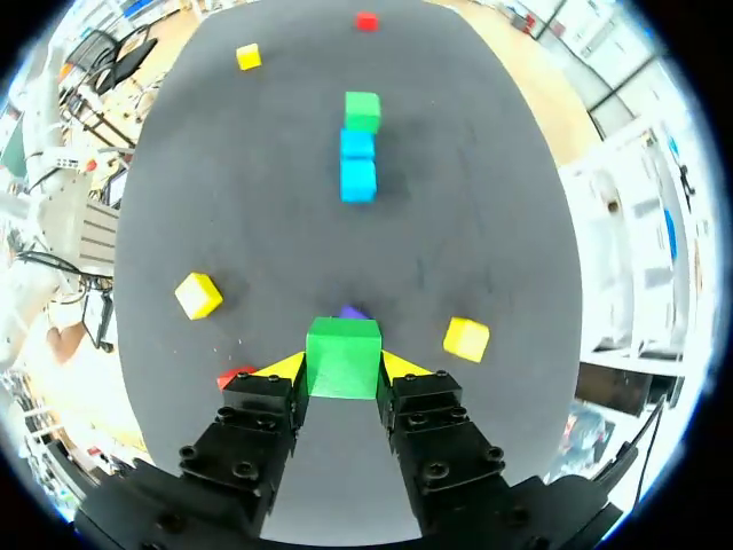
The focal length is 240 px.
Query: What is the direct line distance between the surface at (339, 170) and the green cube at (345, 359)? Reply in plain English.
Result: Straight line: 20 centimeters.
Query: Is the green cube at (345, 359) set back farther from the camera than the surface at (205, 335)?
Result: No
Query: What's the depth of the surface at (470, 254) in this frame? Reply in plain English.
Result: Its depth is about 24 centimeters.
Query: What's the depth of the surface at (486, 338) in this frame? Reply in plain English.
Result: Roughly 20 centimeters from the viewpoint.
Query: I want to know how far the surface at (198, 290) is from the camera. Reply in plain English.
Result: Maybe 19 centimeters.
